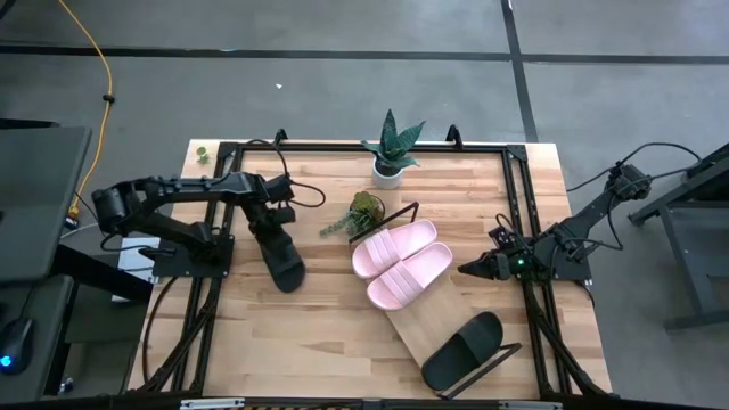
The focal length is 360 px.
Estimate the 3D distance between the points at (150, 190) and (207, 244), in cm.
25.5
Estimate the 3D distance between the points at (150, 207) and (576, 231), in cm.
88.8
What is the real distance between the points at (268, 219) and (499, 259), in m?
0.56
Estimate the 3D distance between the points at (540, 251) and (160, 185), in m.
0.76
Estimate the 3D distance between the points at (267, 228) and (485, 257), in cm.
53.2
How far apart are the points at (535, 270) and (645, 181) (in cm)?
34.9
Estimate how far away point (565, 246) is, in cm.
72.5
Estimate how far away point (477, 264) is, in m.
0.81
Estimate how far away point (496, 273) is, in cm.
78.4
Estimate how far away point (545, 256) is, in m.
0.72
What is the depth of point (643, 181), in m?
0.85
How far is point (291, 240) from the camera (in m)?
0.90
